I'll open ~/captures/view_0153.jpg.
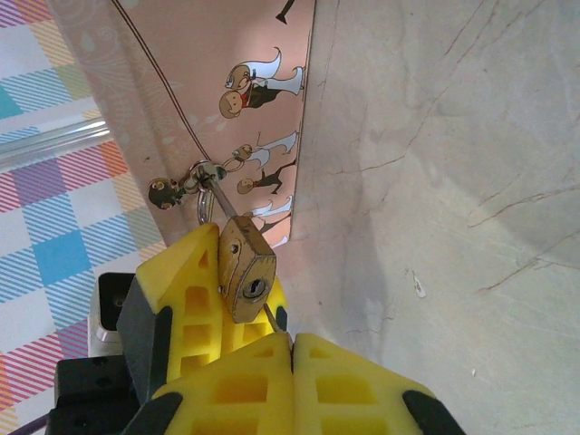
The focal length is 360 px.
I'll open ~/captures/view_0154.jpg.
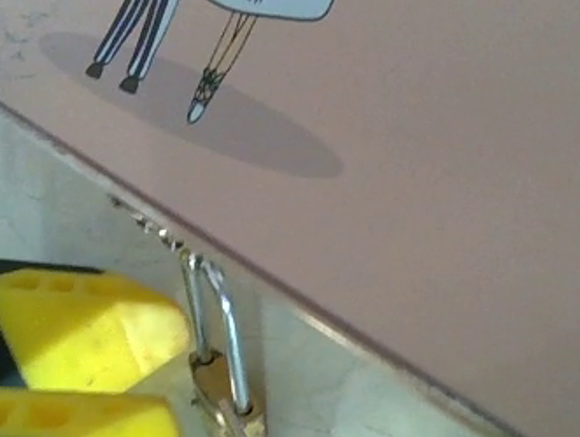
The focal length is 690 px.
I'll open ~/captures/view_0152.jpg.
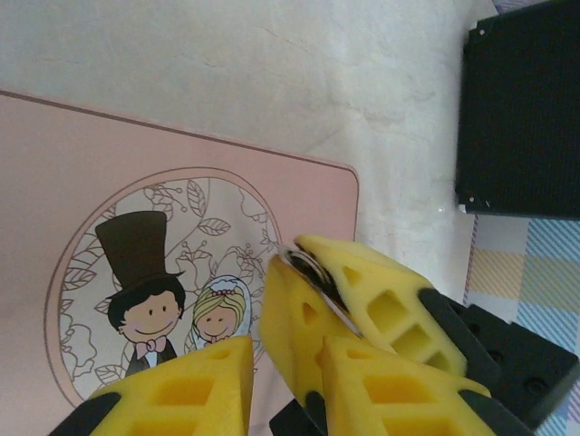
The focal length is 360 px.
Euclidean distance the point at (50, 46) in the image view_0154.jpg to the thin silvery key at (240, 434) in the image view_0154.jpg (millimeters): 117
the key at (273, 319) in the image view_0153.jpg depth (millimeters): 146
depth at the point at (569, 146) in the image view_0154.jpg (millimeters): 90
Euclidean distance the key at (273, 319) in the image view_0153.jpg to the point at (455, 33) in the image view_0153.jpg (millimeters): 115
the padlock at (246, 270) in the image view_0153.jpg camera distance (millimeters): 122
